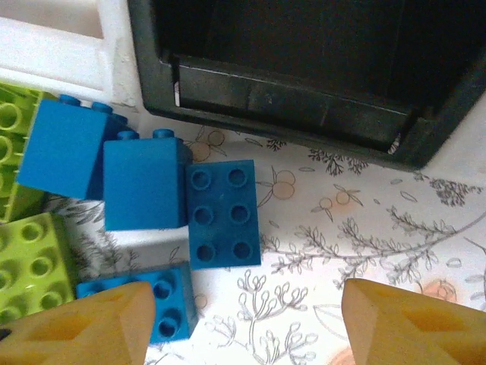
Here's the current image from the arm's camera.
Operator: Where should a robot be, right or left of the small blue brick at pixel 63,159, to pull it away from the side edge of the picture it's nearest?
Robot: Right.
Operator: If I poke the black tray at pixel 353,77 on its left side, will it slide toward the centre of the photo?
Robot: No.
